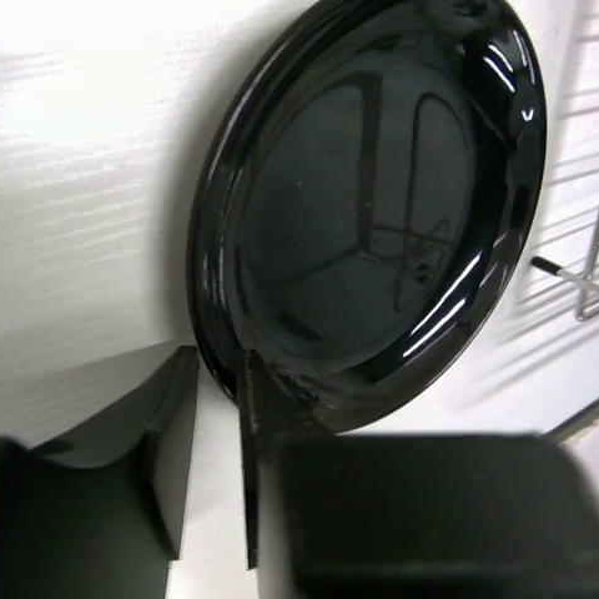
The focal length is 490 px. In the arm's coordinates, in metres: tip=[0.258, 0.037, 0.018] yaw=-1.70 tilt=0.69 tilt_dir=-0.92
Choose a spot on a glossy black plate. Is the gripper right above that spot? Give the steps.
Glossy black plate: pixel (370, 186)
Where the gripper would land: (213, 356)
Error right in the image ≈ 0.061 m
Error up in the image ≈ 0.045 m
Image right, in the arm's axes = (cos(yaw), sin(yaw)) = (cos(-1.70), sin(-1.70)) = (-0.129, -0.992)
Image up, in the arm's axes = (-sin(yaw), cos(yaw)) = (0.992, -0.129)
Move = error right × image right + error up × image up = 0.061 × (-0.129, -0.992) + 0.045 × (0.992, -0.129) = (0.037, -0.066) m
Target = tip + move = (0.258, 0.037) + (0.037, -0.066) = (0.295, -0.029) m
Length of the move = √(0.037² + (-0.066)²) = 0.076 m
Lined up (within 0.02 m)? 0.076 ≥ 0.02, so no
